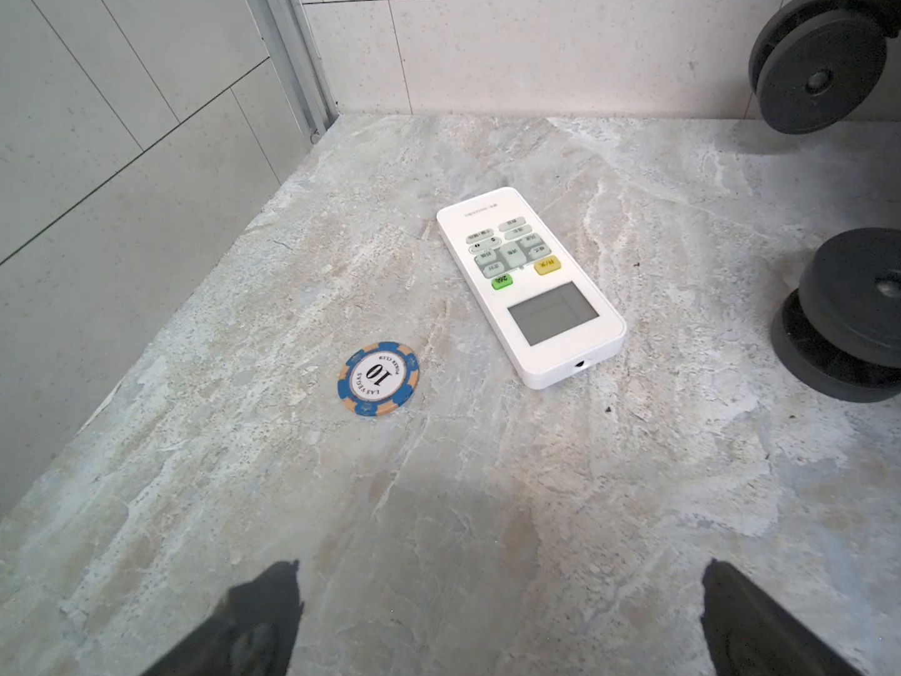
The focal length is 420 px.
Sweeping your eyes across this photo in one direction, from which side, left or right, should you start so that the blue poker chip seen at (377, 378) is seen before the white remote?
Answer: Left
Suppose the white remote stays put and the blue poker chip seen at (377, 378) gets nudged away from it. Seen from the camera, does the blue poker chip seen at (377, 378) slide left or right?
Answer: Left
